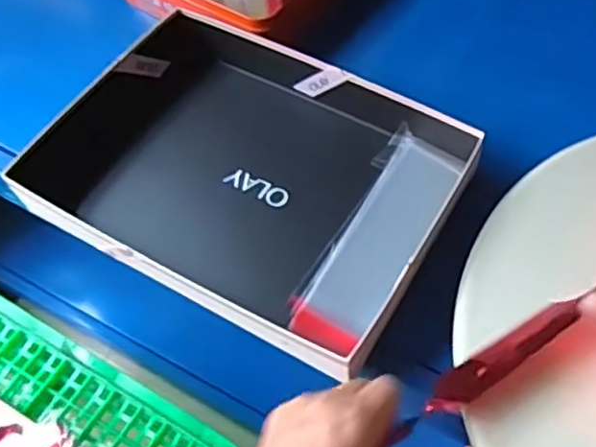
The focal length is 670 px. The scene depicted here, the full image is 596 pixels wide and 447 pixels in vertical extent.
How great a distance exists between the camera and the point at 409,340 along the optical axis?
50.1 cm

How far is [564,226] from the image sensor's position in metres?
0.501

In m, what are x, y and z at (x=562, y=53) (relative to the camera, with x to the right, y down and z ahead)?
(0.251, -0.161, 0.601)

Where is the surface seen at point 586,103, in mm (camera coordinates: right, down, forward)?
(264, -110, 578)

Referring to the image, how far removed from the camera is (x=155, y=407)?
73.9 centimetres

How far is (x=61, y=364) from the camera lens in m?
0.776

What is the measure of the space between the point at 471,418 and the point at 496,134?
249 mm

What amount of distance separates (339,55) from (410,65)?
0.220 feet

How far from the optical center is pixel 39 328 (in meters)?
0.802

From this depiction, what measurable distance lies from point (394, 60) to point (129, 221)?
10.81 inches

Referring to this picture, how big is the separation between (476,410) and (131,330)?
3.182 feet

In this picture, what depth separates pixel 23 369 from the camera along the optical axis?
776 millimetres

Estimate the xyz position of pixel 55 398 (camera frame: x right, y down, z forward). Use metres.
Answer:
(-0.254, 0.187, 0.753)

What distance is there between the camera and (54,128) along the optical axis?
22.17 inches

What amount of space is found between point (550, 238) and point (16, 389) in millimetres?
588

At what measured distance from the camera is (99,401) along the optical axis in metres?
0.743

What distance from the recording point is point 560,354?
0.426m
